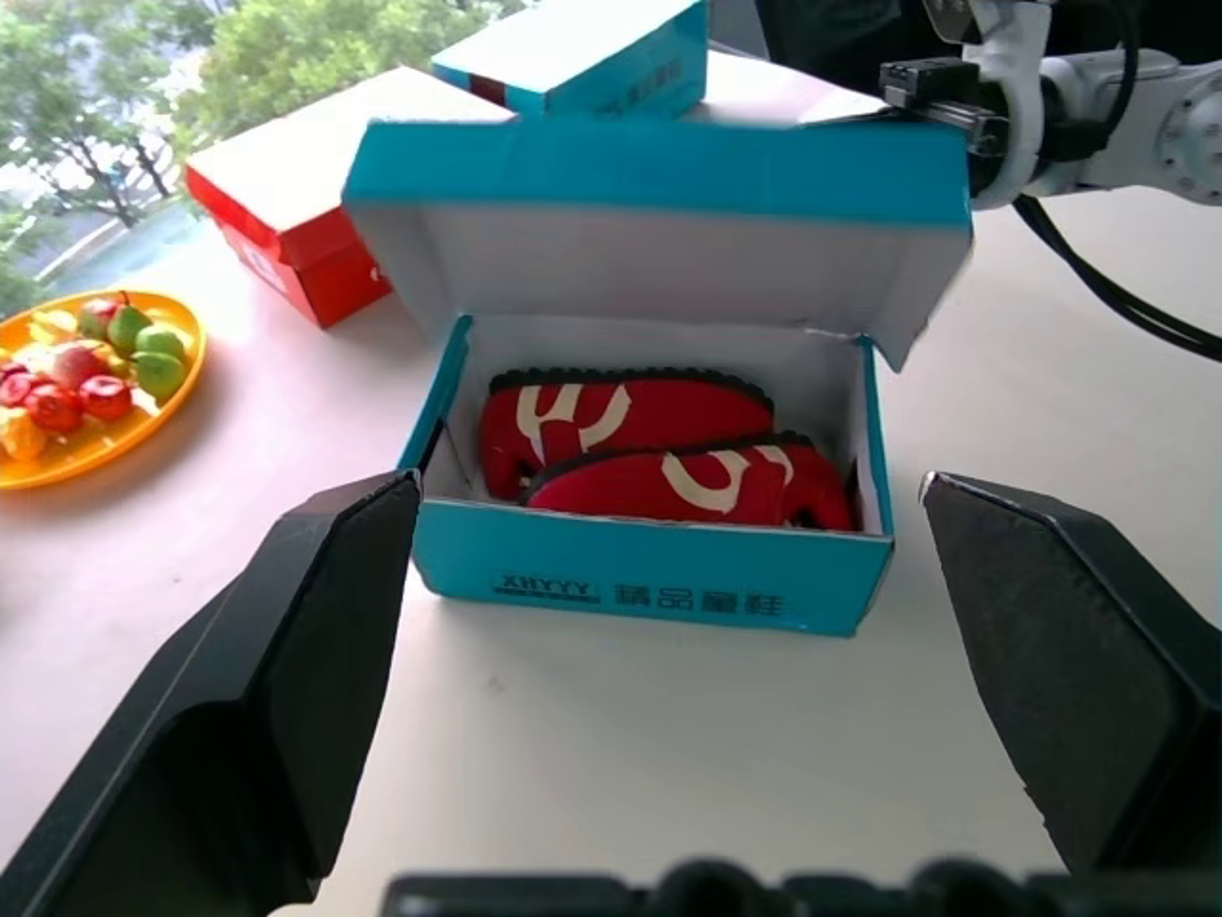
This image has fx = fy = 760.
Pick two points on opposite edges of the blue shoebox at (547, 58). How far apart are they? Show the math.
Real size ≈ 24.3 cm
Opposite edges: (434, 58), (705, 58)
Size in the image = 705 − 434 = 271 px
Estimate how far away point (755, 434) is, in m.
0.38
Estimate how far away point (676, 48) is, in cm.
65.6
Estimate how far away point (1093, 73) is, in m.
0.32
